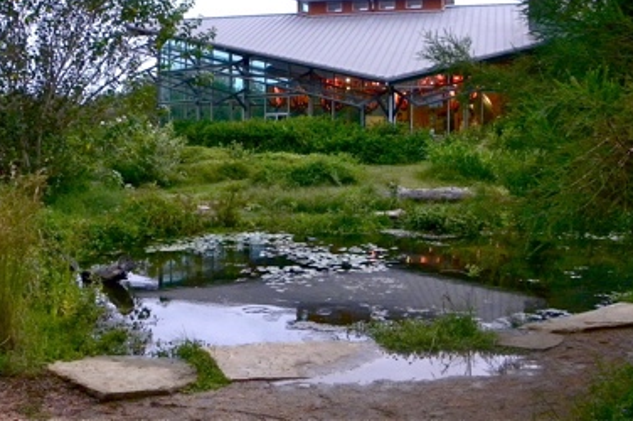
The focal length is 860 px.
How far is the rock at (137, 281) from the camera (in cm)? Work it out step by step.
Edges: (122, 279), (157, 288)
True size ≈ 36.0 cm
Size in pixels = √((157 − 122)² + (288 − 279)²) = 36 px
Depth = focal length × true size / size in pixels = 860 × 36.0 / 36 = 860.0 cm
